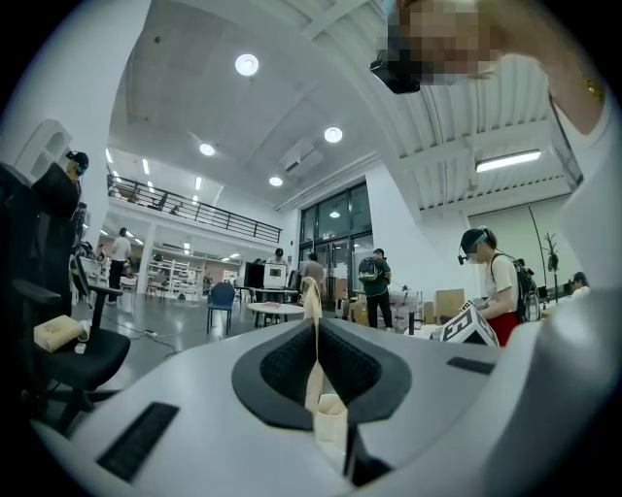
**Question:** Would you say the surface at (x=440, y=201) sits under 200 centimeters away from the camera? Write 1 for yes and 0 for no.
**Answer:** 0

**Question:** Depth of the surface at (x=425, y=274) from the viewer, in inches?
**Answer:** Roughly 108.1 inches.

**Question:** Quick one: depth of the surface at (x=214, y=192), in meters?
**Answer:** I'd say 6.033 meters.

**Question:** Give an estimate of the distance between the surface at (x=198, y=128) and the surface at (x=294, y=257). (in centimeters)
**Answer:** About 610.9 centimeters apart.

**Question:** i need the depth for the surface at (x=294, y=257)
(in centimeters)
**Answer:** Approximately 608.5 centimeters.

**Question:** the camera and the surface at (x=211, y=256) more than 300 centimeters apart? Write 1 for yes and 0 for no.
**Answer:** 1

